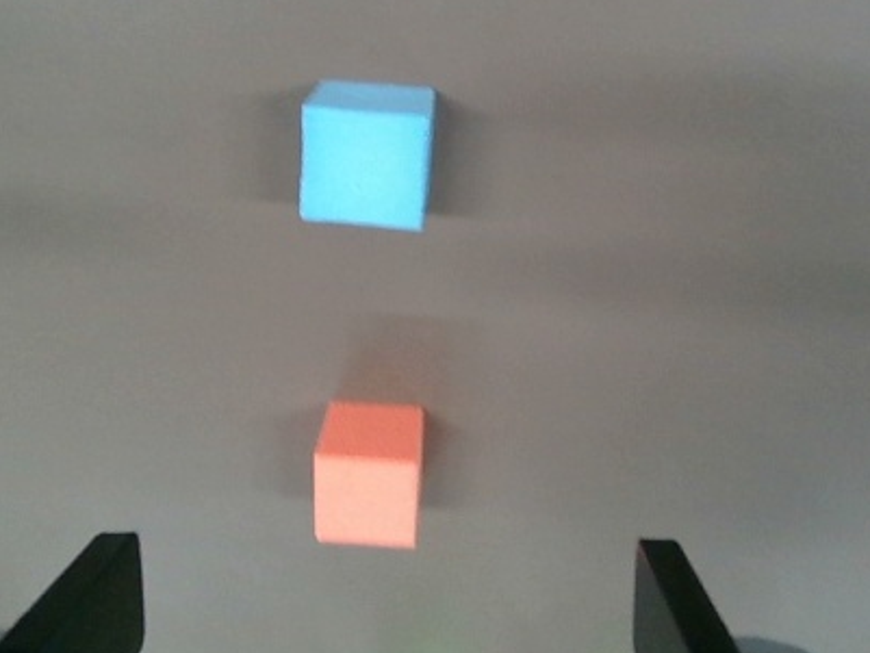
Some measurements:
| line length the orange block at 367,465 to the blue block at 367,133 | 200 millimeters |
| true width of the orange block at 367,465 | 61 millimeters |
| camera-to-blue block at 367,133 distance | 411 millimeters |
